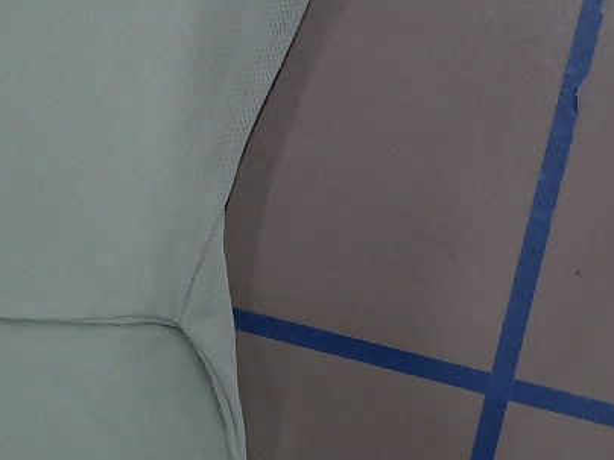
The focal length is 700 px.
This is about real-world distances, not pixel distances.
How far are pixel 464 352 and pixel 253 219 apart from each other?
0.373 ft

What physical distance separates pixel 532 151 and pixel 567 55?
4.5cm

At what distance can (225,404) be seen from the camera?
319 millimetres

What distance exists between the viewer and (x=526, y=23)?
30.6cm

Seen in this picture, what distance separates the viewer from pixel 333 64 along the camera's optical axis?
0.321 m

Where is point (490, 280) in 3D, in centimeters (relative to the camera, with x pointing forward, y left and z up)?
(31.0, -8.2, -2.2)

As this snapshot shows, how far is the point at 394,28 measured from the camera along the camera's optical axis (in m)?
0.316

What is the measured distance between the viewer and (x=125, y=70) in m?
0.336

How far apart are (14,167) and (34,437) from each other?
0.130 m

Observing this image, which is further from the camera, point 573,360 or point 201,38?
point 201,38

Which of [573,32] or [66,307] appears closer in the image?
[573,32]

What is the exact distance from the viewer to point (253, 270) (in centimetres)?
32.8

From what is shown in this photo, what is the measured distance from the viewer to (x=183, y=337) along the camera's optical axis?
0.329 m

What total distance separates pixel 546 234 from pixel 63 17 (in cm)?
24.8

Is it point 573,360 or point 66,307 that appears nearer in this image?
point 573,360

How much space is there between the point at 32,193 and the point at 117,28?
8.9 centimetres

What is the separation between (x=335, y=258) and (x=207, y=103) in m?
0.093

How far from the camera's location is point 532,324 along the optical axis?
0.308 metres

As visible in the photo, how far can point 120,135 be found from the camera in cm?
33.6

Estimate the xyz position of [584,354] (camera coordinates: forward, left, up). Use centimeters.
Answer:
(30.4, -12.2, -5.5)

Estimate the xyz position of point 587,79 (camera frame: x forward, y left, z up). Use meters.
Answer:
(0.302, -0.123, 0.066)
